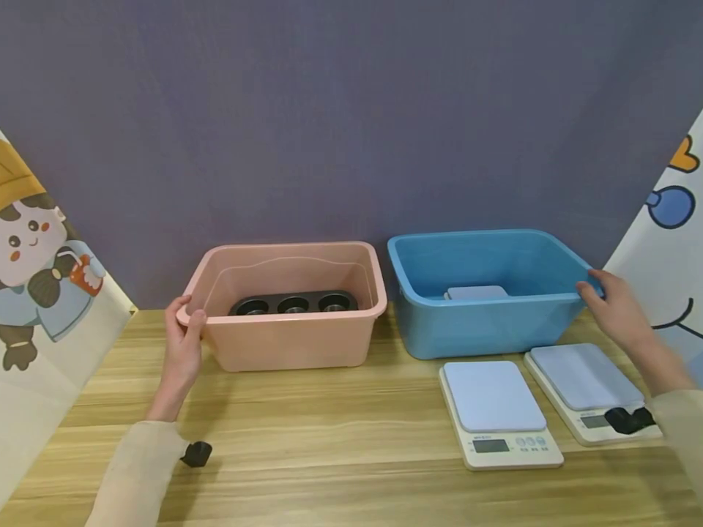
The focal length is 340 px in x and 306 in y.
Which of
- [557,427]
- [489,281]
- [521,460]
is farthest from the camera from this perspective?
[489,281]

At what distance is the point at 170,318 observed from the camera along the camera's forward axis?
0.49m

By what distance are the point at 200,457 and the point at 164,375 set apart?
5.00 inches

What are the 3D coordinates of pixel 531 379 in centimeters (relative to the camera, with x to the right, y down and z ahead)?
(31.5, 22.6, 60.6)

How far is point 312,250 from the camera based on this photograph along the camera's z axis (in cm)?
64.8

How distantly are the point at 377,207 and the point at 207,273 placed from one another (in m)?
0.33

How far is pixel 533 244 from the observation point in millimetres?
697

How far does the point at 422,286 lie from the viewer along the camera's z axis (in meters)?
0.74

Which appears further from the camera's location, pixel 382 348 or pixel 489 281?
pixel 489 281

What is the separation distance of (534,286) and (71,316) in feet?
2.89

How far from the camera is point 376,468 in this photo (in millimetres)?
473

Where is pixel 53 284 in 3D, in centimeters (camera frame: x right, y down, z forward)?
(-46.7, 3.7, 52.6)

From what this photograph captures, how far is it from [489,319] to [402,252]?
8.17 inches

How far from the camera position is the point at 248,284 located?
68.4 centimetres

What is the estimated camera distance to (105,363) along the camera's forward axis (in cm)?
61.8

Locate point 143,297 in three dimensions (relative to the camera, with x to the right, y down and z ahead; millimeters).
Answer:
(-435, 79, 704)

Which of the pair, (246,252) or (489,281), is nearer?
(246,252)

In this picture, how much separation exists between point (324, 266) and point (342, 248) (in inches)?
2.30

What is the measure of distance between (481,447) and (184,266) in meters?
0.60

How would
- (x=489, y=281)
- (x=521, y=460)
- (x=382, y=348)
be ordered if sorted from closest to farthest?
(x=521, y=460) → (x=382, y=348) → (x=489, y=281)

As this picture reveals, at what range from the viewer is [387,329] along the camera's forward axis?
715mm

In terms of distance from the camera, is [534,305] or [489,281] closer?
[534,305]

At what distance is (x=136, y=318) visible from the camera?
72.9cm
